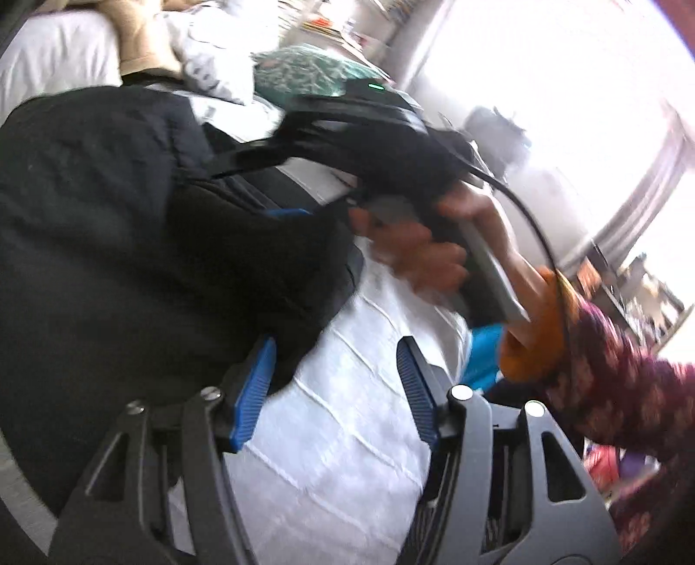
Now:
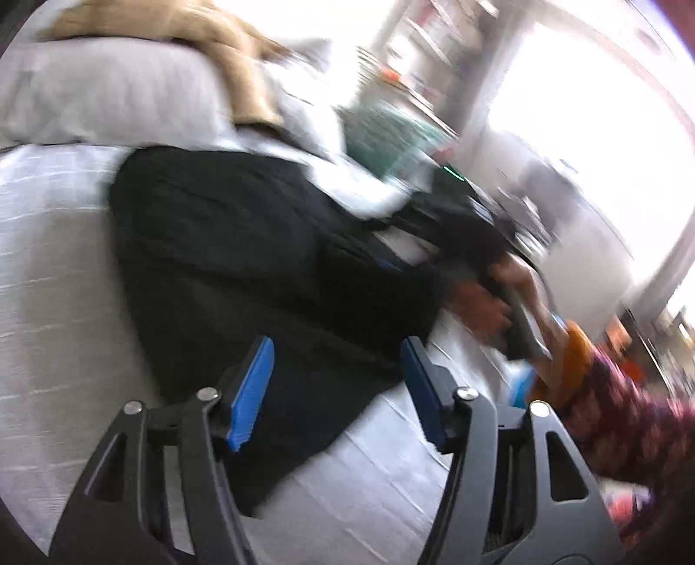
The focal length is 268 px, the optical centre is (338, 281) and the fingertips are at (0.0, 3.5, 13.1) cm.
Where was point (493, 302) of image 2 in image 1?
[445, 248]
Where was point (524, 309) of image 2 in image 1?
[490, 254]
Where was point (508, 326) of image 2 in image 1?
[467, 279]
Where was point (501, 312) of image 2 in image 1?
[457, 260]
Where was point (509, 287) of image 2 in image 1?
[465, 226]
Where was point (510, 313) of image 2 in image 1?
[469, 261]
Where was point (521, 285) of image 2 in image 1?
[482, 222]
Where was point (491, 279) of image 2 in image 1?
[439, 217]
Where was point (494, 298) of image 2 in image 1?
[446, 243]
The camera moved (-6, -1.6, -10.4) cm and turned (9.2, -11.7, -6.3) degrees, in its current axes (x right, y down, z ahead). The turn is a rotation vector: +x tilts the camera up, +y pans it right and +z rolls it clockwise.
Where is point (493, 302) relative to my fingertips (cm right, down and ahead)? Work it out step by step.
Same point in image 1: (445, 248)
Lens distortion: too large to triangulate
Depth ≈ 22.7 cm
Right of the camera ≈ 15.0 cm
Down from the camera ≈ 2.0 cm
Offset = (right, down, depth) - fingertips = (15.0, 2.0, 22.7) - (0.0, 3.5, 13.1) = (15.0, -1.5, 9.6) cm
Between the fingers? no
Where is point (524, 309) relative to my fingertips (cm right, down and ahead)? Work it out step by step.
Same point in image 1: (490, 254)
Lens distortion: too large to triangulate
Depth ≈ 21.5 cm
Right of the camera ≈ 18.3 cm
Down from the camera ≈ 2.7 cm
Offset = (right, down, depth) - fingertips = (18.3, 2.7, 21.5) - (0.0, 3.5, 13.1) = (18.3, -0.8, 8.4) cm
Between the fingers? no
